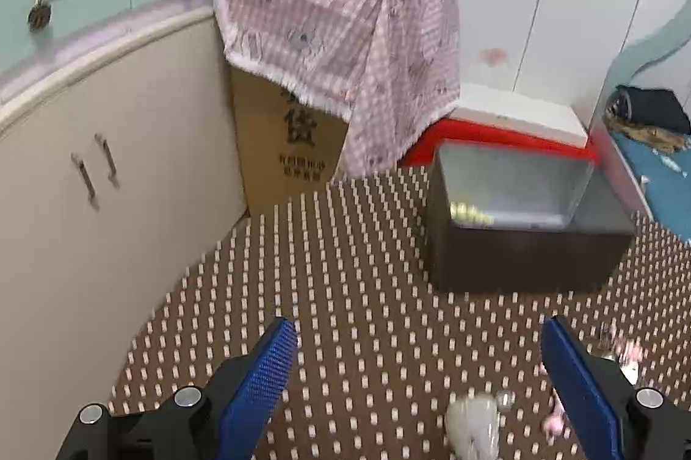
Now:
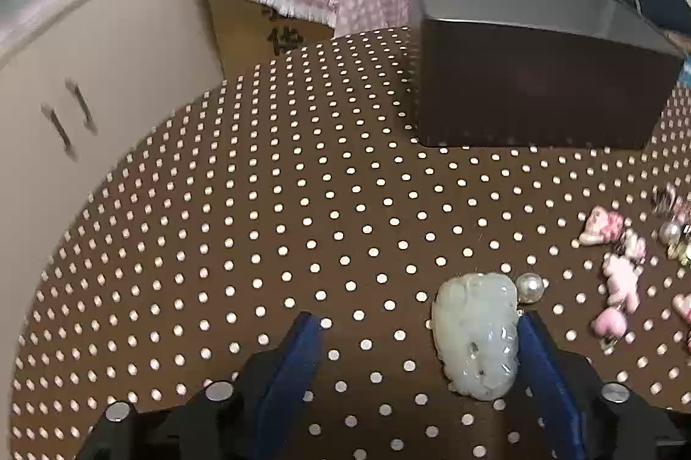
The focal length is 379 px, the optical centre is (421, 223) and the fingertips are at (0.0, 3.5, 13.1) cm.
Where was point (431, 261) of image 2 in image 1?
[439, 382]
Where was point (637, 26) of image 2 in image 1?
[602, 205]
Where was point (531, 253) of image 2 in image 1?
[506, 378]
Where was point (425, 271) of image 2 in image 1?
[436, 388]
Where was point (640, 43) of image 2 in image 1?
[599, 226]
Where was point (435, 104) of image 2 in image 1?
[446, 271]
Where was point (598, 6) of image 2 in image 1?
[575, 184]
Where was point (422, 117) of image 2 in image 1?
[436, 275]
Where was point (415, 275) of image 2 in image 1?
[430, 390]
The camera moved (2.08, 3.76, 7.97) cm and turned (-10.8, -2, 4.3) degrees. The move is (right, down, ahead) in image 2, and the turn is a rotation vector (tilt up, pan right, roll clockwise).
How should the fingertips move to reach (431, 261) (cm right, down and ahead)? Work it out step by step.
In image 1: (439, 382)
Lens distortion: too large to triangulate
Depth: about 14.8 cm
Right of the camera = (x - centre x) * depth / focal length = (431 - 421) * 14.8 / 379 = 0.4 cm
Down from the camera = (y - centre y) * depth / focal length = (261 - 223) * 14.8 / 379 = 1.5 cm
From the fingertips = (right, down, depth) - fingertips = (0.4, 1.5, 14.8) - (0.0, 3.5, 13.1) = (0.4, -2.0, 1.7) cm
Between the fingers? no
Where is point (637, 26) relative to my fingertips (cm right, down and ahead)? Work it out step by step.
In image 1: (602, 205)
Lens distortion: too large to triangulate
Depth: about 17.1 cm
Right of the camera: about 12.5 cm
Down from the camera: about -11.4 cm
From the fingertips = (right, down, depth) - fingertips = (12.5, -11.4, 17.1) - (0.0, 3.5, 13.1) = (12.5, -14.9, 4.0) cm
Between the fingers? no
